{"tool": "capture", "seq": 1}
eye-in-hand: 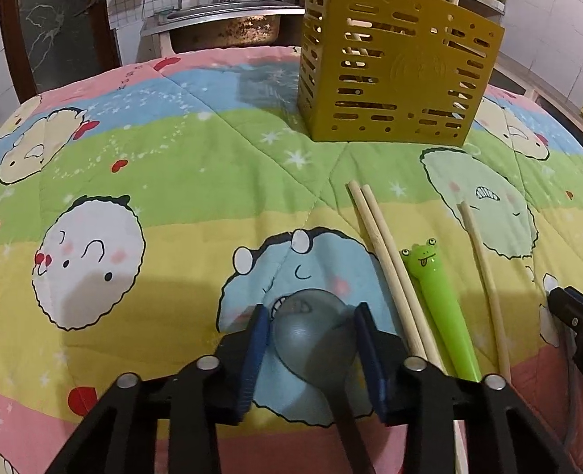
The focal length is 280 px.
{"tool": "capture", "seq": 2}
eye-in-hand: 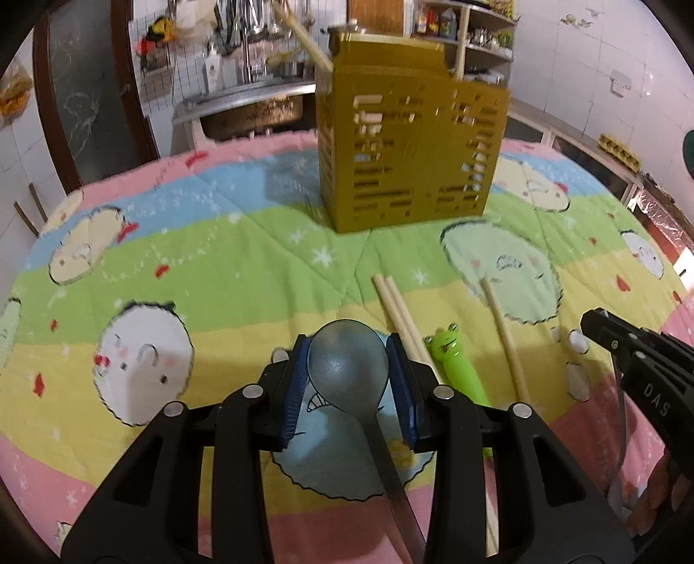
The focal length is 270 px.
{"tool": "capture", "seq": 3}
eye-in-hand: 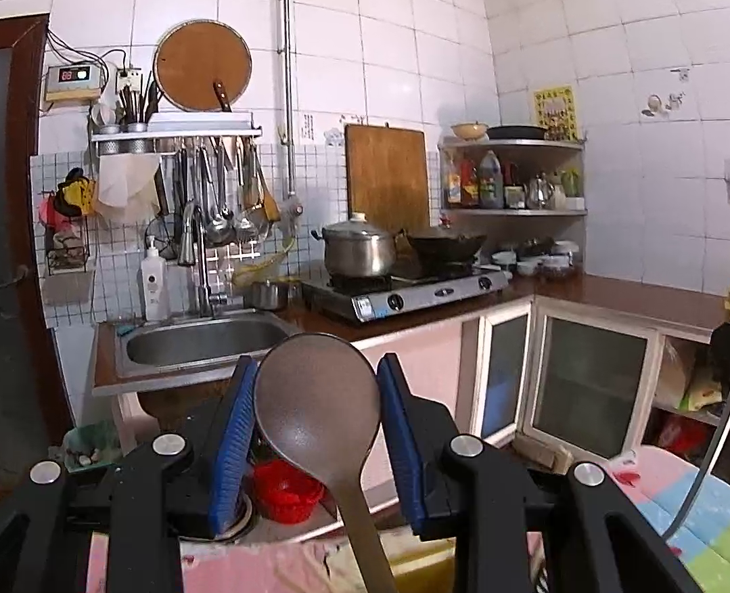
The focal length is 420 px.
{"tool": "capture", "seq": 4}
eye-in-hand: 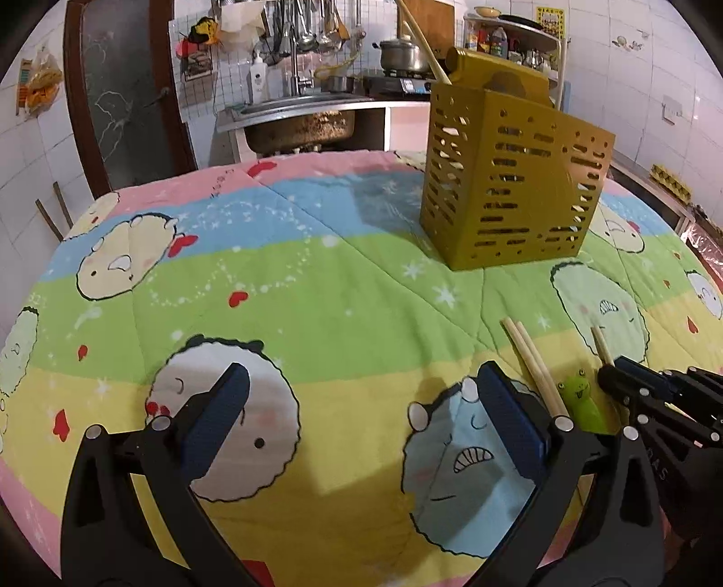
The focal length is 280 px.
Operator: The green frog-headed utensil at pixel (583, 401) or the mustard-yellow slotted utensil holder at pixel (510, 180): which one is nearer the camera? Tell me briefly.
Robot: The green frog-headed utensil, it seems.
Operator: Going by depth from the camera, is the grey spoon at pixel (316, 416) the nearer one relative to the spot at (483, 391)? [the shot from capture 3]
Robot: Yep.
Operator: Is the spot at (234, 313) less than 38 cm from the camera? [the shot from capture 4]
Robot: Yep.
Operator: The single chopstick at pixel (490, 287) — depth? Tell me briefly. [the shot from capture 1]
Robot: About 12.8 cm from the camera.
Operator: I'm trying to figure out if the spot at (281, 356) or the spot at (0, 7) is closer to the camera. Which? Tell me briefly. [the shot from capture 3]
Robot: The nearer one is the spot at (281, 356).
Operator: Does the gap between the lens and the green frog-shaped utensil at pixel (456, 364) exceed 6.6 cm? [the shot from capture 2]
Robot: Yep.
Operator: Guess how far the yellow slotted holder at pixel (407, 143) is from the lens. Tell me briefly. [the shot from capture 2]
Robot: 17.3 cm from the camera.
